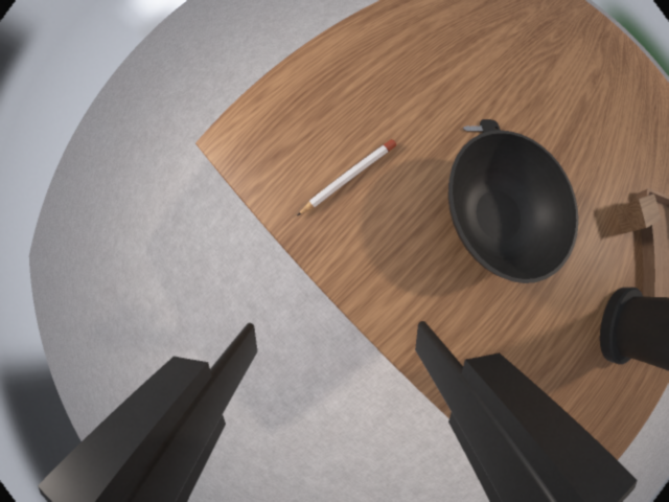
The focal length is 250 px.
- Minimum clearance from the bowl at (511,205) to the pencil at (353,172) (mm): 66 millimetres
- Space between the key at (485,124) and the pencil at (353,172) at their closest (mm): 76 millimetres
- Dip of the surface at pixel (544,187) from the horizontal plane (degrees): 59°
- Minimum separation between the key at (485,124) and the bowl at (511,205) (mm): 38 millimetres
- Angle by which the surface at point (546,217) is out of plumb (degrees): 37°
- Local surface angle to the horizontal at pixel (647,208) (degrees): 1°
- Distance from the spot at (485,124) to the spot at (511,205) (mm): 90 millimetres
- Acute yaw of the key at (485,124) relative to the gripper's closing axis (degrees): 3°
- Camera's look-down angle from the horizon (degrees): 77°
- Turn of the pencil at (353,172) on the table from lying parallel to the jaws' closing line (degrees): 36°
